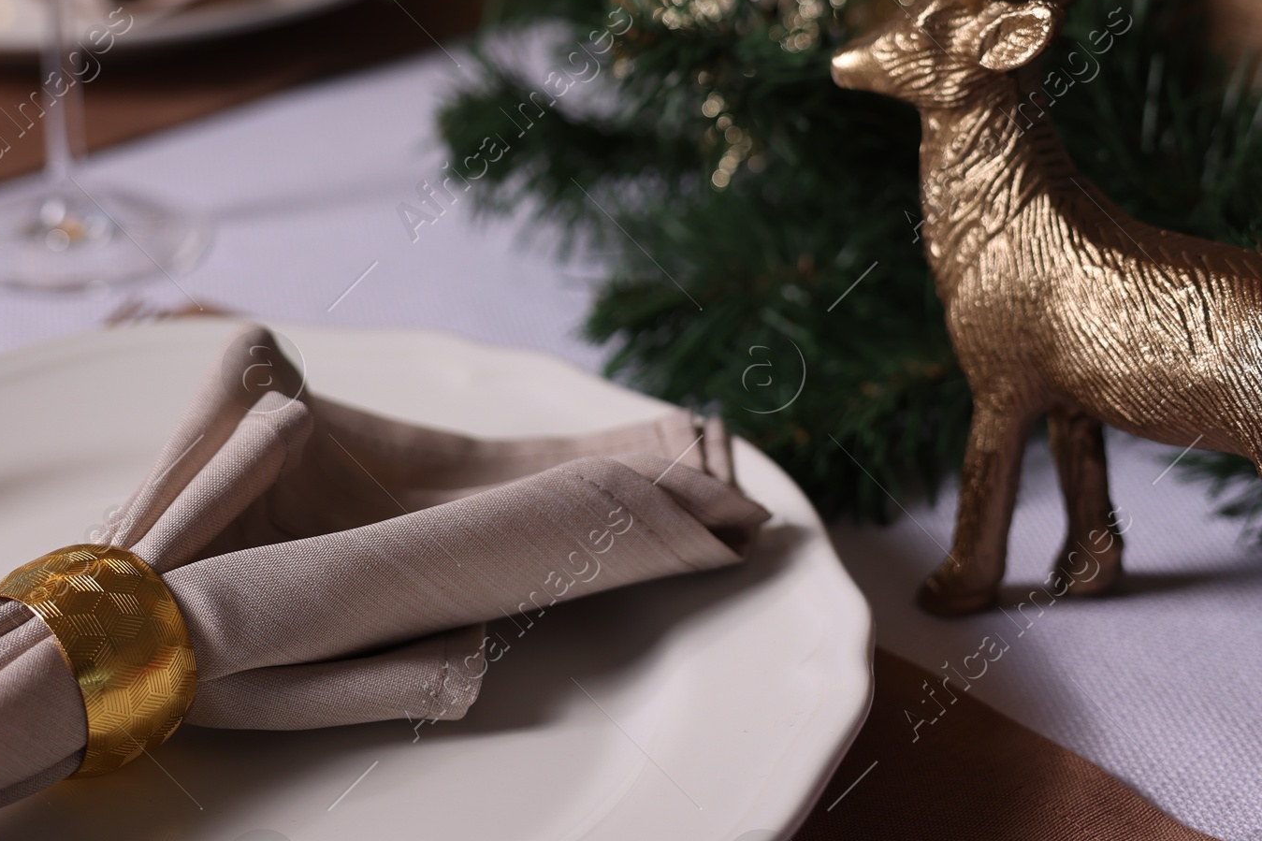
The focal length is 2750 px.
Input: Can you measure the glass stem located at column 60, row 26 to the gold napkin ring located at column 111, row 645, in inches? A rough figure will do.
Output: 12 inches
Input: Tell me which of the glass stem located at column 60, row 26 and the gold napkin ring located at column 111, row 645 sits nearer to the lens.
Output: the gold napkin ring
